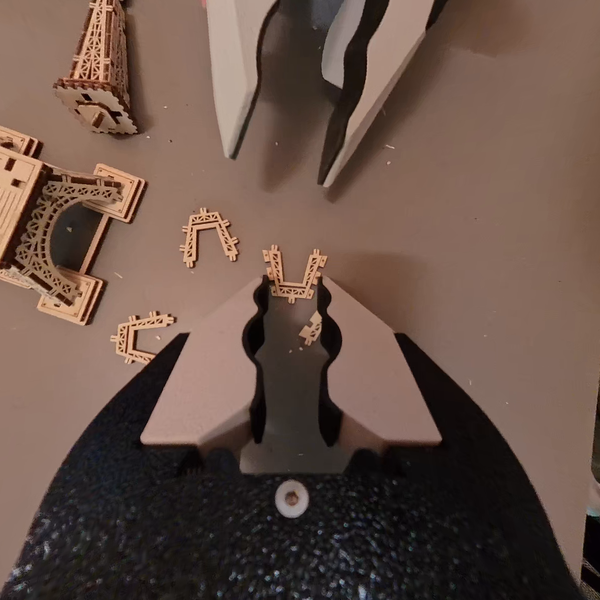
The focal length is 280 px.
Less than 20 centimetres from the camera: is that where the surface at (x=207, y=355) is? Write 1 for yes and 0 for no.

1

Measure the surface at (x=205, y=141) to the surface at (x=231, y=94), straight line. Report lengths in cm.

6.7 centimetres

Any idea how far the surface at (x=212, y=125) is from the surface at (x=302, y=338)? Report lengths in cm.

13.0 centimetres

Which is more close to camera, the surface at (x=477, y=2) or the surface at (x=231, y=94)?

the surface at (x=231, y=94)

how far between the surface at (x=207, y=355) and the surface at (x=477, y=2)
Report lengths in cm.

25.8 centimetres

